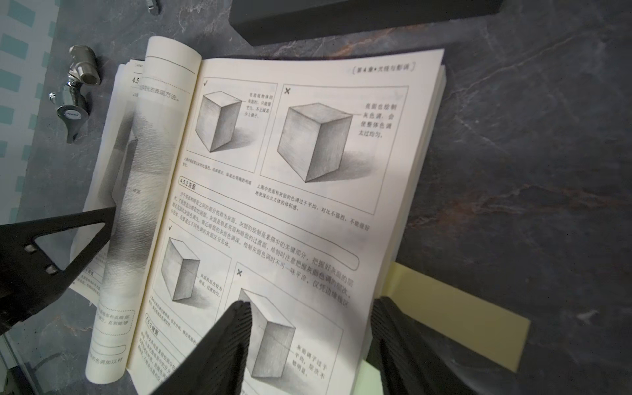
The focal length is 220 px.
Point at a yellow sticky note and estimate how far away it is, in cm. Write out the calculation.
Position in the image: (455, 314)
Opposite edges: (446, 336), (465, 292)
Size in pixels = sqrt((465 - 446)^2 + (336 - 292)^2) = 48 px
Physical size: about 2.2 cm
Distance = focal length * physical size / size in pixels = 220 * 2.2 / 48 = 10.1 cm
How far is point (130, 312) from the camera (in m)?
0.186
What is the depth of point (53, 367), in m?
0.285
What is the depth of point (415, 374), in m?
0.061
